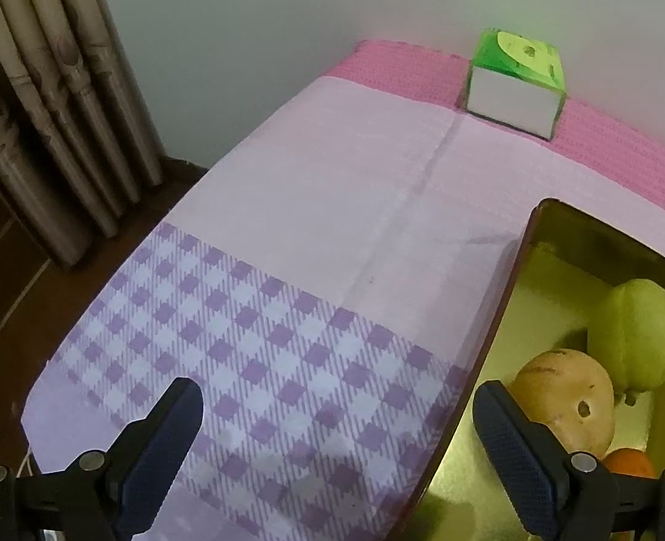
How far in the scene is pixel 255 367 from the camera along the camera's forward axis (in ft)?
0.683

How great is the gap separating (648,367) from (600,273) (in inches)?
3.79

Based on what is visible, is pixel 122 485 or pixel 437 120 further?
pixel 437 120

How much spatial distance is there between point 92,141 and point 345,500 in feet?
3.233

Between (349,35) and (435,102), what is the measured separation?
0.724 feet

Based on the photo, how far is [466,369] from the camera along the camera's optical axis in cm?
20.0

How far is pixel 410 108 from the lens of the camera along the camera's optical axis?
0.347 meters

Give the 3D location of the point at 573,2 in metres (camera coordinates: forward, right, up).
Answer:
(0.277, 0.271, 0.305)

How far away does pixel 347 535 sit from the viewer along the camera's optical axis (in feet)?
0.506

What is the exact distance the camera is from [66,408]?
7.53 inches

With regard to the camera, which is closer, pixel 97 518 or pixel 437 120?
pixel 97 518

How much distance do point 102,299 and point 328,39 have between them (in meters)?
0.478

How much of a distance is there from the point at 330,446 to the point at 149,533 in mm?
117

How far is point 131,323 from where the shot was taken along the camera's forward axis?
0.226m

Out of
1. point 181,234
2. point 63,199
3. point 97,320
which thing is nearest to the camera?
point 97,320

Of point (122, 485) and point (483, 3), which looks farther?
point (483, 3)

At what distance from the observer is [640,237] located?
249mm

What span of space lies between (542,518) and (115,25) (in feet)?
3.438

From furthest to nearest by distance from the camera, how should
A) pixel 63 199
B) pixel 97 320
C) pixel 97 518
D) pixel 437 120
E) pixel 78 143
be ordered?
pixel 63 199, pixel 78 143, pixel 437 120, pixel 97 320, pixel 97 518

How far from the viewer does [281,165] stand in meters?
0.303

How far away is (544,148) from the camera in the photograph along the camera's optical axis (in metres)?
0.312

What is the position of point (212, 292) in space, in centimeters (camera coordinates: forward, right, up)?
(23.7, -7.8, -1.4)

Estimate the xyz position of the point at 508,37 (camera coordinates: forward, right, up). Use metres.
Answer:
(0.331, 0.197, 0.264)
